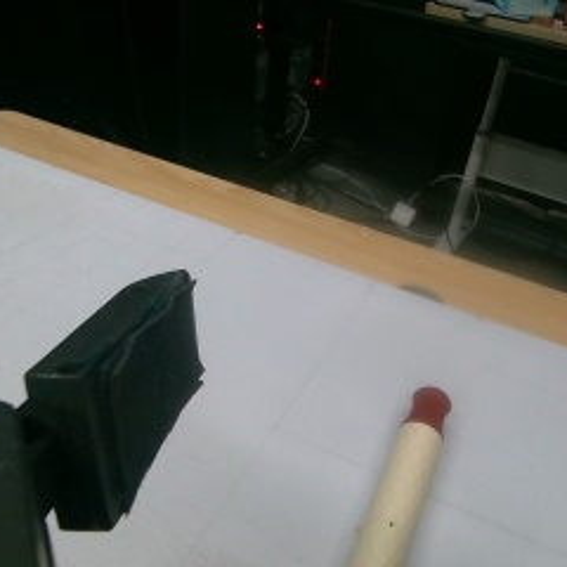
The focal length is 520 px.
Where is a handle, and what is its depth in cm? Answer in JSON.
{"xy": [405, 478], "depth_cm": 23.3}
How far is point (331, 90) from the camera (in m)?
1.923
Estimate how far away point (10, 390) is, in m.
0.269
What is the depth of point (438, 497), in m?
0.252
